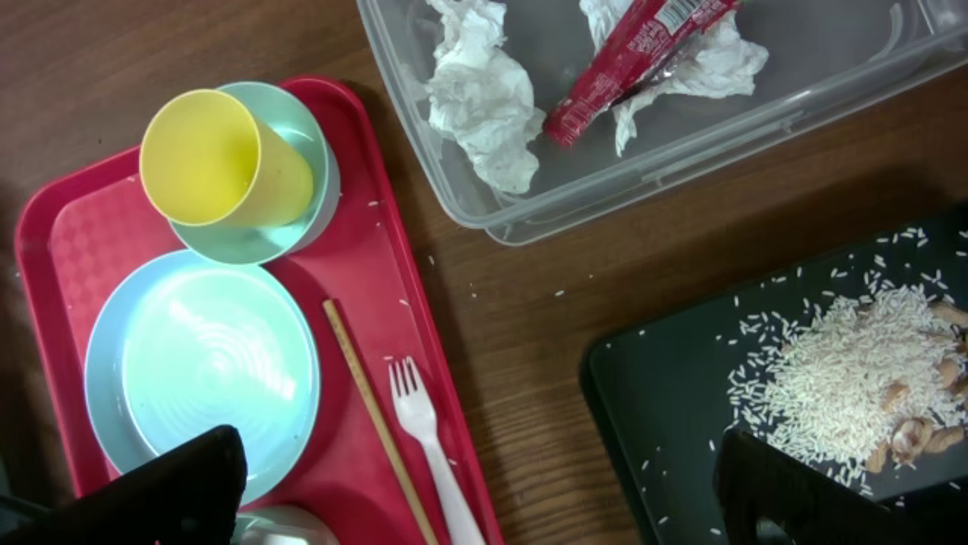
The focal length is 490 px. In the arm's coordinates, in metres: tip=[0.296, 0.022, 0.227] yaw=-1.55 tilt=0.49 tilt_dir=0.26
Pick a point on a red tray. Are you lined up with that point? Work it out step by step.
Red tray: at (93, 229)
Going straight down, the gripper lands at: (526, 341)
Offset right in the image ≈ -0.337 m
Offset up in the image ≈ 0.080 m
Image right, in the arm's axes = (cos(yaw), sin(yaw)) = (cos(-1.55), sin(-1.55)) = (0.021, -1.000)
Image up, in the arm's axes = (-sin(yaw), cos(yaw)) = (1.000, 0.021)
Move = offset right * image right + offset up * image up = -0.337 * (0.021, -1.000) + 0.080 * (1.000, 0.021) = (0.073, 0.339) m
Goal = tip + move = (0.296, 0.022) + (0.073, 0.339) = (0.369, 0.361) m
Length of the move = sqrt(0.073^2 + 0.339^2) = 0.347 m
Lined up (within 0.02 m)? 0.347 >= 0.02, so no
